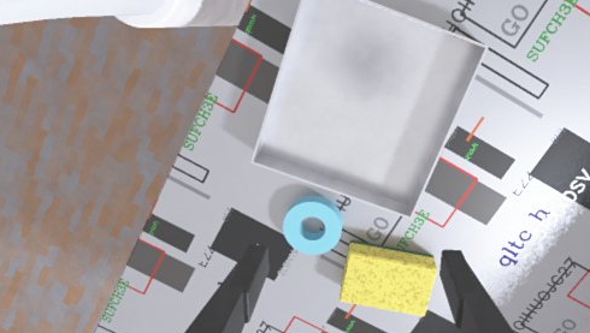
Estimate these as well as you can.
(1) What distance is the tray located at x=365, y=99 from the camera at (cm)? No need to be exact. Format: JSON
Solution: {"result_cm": 46}
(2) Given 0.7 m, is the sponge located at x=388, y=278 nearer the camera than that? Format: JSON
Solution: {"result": true}
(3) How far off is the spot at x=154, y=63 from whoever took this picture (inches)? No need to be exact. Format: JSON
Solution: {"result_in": 52}
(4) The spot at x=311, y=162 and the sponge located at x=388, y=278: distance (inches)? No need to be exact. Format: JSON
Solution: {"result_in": 7}
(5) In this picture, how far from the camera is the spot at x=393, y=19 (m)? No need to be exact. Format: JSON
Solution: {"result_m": 0.43}
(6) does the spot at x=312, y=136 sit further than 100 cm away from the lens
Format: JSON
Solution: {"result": false}
